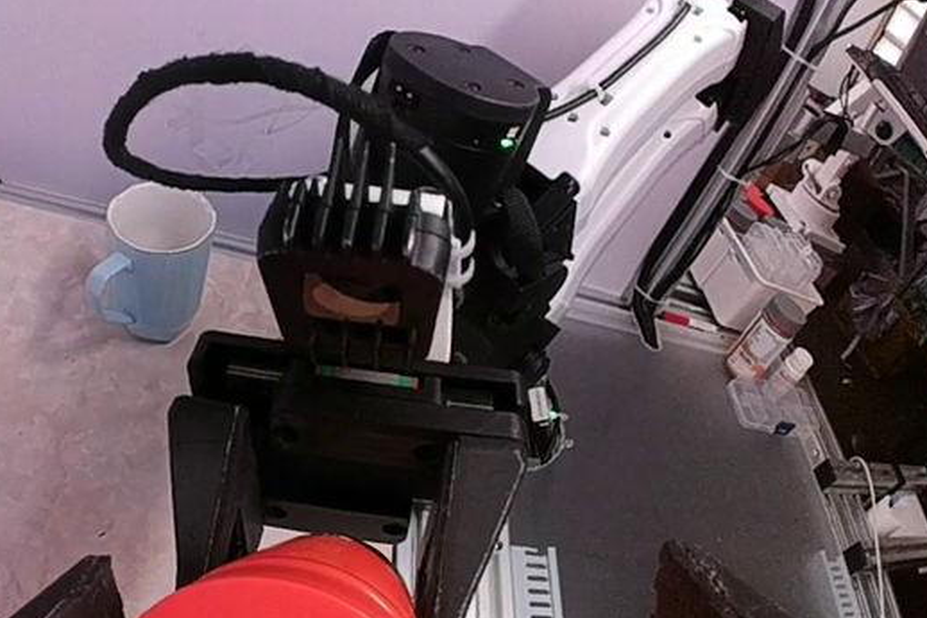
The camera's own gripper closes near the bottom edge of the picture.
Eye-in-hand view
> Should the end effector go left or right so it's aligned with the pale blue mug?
Left.
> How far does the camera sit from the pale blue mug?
44.1 cm.
